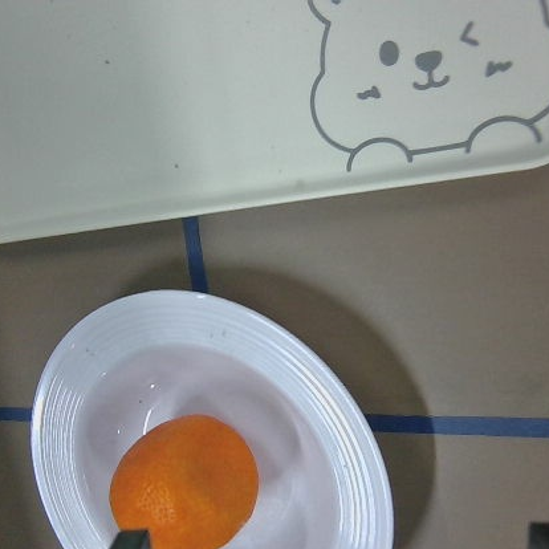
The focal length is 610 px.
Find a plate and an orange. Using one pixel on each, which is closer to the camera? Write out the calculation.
Plate: at (157, 357), depth ≈ 33.5 cm
Orange: at (186, 480), depth ≈ 29.5 cm
Comparison: 29.5 < 33.5
Closer: orange
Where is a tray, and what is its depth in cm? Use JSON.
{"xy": [73, 116], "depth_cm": 34.1}
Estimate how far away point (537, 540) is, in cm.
14.0
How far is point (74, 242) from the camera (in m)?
0.361
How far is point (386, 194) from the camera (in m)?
0.290
